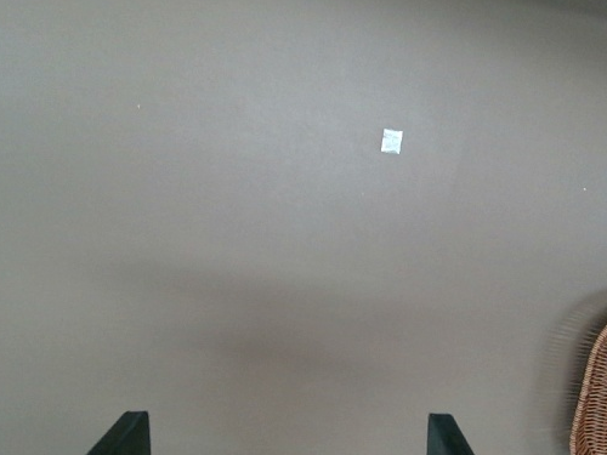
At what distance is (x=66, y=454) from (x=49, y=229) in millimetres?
307

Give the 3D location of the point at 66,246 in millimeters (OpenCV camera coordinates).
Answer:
(-297, 25, 598)

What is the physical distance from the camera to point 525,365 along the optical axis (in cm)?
61.4

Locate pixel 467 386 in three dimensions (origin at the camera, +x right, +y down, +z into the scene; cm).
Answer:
(22.2, 21.5, 61.8)

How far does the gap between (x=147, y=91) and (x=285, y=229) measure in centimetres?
23.6

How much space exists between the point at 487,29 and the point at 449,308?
0.350m

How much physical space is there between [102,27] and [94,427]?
511 mm

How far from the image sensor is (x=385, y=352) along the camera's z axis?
613 millimetres

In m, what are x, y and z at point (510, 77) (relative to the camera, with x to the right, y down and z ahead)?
(0.256, -0.185, 0.578)

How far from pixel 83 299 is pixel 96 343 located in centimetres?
6.1

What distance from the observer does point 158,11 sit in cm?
57.1

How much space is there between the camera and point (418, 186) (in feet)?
1.942

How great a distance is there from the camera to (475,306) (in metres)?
0.607

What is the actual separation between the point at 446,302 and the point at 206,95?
400 millimetres

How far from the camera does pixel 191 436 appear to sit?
621 millimetres

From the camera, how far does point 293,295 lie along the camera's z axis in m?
0.605

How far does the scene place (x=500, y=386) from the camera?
24.32 inches

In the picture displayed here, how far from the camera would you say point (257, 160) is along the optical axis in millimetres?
589
